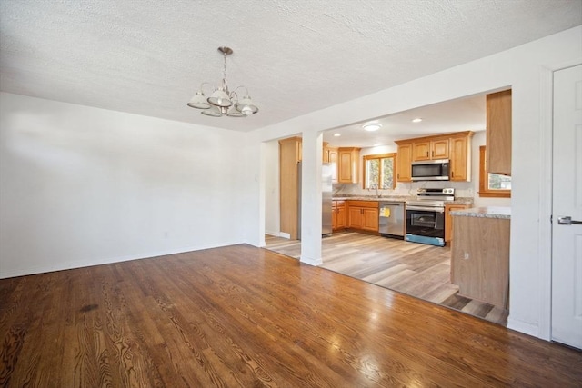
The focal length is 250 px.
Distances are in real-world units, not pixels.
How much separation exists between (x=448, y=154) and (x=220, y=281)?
5.31m

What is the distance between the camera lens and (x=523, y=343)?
197 centimetres

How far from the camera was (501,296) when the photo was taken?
2.54 m

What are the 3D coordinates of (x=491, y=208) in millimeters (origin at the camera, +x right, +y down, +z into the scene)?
(2599, 189, 3271)

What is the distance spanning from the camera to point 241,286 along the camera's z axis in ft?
10.2

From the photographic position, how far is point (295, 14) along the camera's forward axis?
182cm

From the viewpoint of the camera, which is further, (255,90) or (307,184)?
(307,184)

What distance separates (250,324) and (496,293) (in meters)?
2.48

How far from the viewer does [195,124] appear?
4.93 m

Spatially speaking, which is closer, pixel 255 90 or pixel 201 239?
pixel 255 90

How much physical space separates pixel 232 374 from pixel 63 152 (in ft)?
13.3

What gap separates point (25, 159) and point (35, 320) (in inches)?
94.1

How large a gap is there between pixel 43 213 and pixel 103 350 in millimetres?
2860

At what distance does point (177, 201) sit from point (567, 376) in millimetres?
5098

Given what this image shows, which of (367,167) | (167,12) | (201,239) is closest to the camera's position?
(167,12)

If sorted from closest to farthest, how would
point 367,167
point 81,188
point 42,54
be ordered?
point 42,54, point 81,188, point 367,167

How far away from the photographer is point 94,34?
2.06 metres

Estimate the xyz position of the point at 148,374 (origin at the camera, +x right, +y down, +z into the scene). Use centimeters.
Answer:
(-92, 117, 164)

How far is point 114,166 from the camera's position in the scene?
412cm

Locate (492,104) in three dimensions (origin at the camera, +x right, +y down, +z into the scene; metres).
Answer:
(2.02, -0.90, 2.54)

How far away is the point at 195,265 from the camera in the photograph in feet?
13.0

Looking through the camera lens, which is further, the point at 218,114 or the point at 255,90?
the point at 255,90

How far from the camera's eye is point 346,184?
25.4 ft
